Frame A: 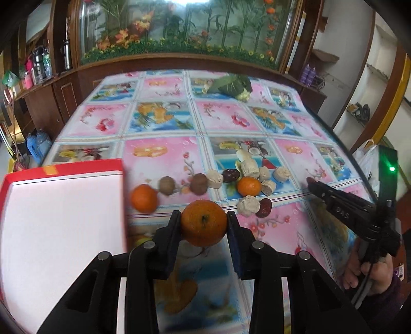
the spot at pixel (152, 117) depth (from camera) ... 296 mm
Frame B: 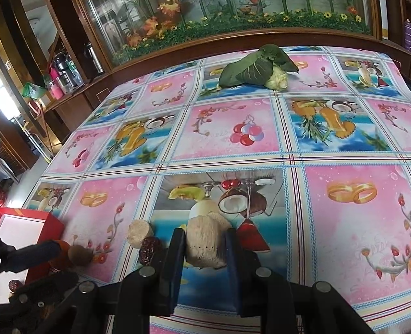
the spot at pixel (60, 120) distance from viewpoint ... 1637 mm
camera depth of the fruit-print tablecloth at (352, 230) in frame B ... 118 mm
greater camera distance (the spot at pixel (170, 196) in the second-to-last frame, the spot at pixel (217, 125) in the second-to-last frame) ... The spot at pixel (217, 125) in the second-to-last frame
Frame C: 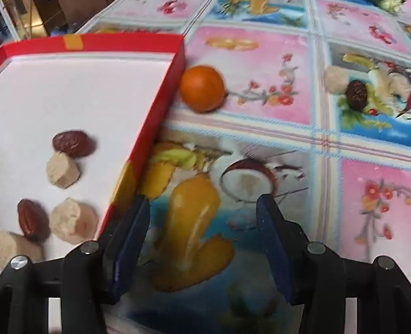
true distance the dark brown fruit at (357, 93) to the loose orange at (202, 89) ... 118 mm
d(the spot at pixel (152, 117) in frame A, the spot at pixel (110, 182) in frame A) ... 173 mm
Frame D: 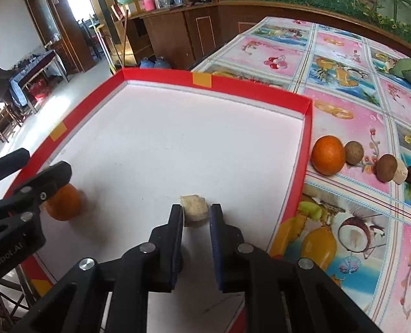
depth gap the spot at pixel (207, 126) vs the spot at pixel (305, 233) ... 66 mm
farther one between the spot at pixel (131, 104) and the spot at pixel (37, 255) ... The spot at pixel (131, 104)
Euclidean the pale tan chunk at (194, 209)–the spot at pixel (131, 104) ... 171 mm
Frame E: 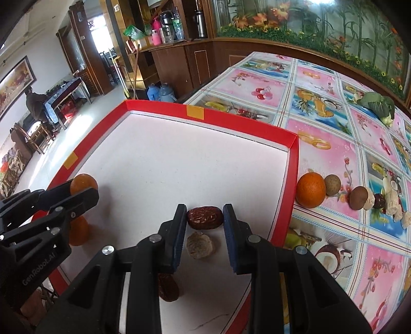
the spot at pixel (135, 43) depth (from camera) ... 1161 mm
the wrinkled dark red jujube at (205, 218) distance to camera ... 112 mm
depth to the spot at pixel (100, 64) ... 2215 mm
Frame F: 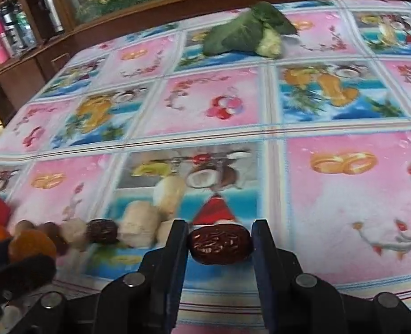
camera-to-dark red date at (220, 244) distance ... 115 mm
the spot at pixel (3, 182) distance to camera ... 290 mm
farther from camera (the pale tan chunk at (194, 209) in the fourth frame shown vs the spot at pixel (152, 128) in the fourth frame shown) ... The spot at pixel (152, 128) in the fourth frame shown
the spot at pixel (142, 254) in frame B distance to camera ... 140 mm
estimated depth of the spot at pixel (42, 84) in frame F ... 1276 mm
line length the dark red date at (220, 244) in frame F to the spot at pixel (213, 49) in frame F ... 330 mm
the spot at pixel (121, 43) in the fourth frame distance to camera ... 1564 mm
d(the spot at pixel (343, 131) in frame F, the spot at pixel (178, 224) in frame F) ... 169 mm
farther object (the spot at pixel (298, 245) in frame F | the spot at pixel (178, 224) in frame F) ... The spot at pixel (298, 245) in frame F
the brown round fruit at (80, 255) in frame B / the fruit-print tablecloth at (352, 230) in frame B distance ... 247 mm
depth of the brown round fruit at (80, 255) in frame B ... 157 mm
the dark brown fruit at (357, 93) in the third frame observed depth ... 159 mm
